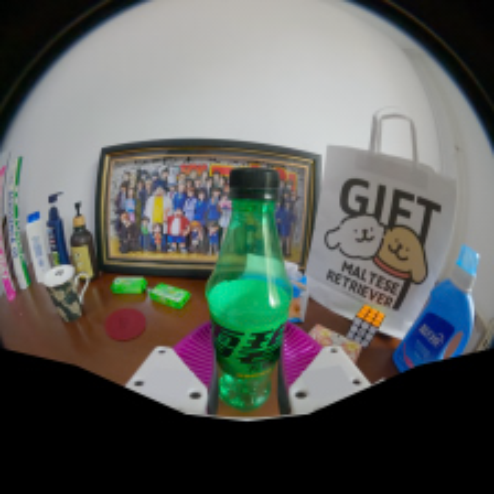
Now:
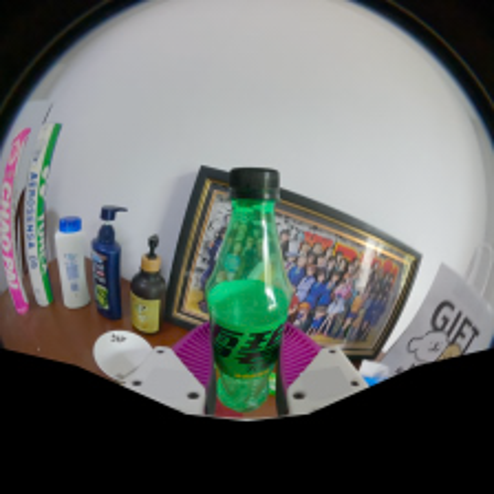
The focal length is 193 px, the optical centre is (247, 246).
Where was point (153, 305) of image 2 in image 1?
[83, 251]
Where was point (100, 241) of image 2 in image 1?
[50, 219]
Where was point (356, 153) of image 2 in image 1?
[221, 94]
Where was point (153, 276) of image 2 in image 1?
[80, 229]
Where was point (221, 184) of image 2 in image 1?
[115, 154]
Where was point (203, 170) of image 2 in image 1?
[104, 150]
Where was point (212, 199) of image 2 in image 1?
[112, 167]
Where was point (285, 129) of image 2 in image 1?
[159, 101]
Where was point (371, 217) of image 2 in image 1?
[250, 138]
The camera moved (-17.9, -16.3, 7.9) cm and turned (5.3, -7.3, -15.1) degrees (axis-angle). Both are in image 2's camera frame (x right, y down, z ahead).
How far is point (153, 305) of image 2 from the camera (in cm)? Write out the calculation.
Same point in image 1: (83, 251)
Lens distortion: too large to triangulate
Depth: about 31.4 cm
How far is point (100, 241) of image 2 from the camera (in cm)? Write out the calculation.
Same point in image 1: (50, 219)
Lens distortion: too large to triangulate
Depth: about 28.4 cm
